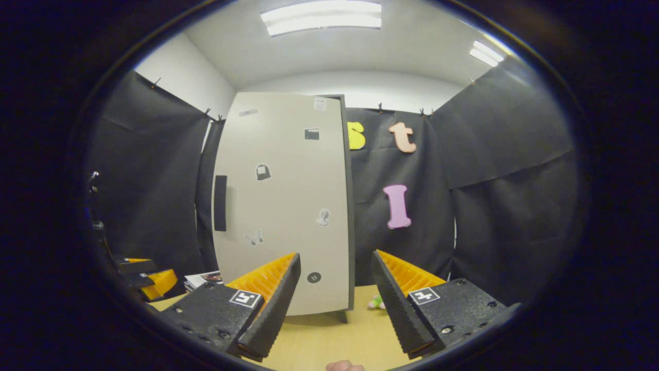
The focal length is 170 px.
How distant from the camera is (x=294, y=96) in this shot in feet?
1.610

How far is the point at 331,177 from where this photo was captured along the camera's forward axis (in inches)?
18.96

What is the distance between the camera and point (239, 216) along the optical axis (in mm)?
372

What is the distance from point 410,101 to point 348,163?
4.741ft

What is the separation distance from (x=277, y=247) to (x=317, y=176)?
0.822 feet

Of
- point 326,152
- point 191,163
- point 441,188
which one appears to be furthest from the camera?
point 441,188

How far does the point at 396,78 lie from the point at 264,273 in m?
2.261

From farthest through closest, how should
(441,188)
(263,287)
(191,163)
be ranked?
(441,188), (191,163), (263,287)

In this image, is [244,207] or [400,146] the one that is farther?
[400,146]

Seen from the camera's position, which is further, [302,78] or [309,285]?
[302,78]

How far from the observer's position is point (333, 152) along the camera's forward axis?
0.500 meters

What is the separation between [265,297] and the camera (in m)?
0.074

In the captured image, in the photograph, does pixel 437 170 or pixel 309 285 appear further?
pixel 437 170

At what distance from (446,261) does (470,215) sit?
1.365 feet

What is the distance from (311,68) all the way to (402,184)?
1.855 m

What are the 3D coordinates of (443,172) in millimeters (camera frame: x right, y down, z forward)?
(848, -145, 1020)

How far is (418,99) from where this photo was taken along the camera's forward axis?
4.351 feet

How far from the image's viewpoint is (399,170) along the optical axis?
1063 mm

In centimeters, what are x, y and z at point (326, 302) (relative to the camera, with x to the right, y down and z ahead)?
(-1.3, 40.0, 40.2)

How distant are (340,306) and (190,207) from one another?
981mm

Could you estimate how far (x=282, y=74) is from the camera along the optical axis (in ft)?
4.967

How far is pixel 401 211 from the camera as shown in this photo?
0.976m

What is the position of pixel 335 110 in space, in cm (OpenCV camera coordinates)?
(2.1, -33.0, 54.5)
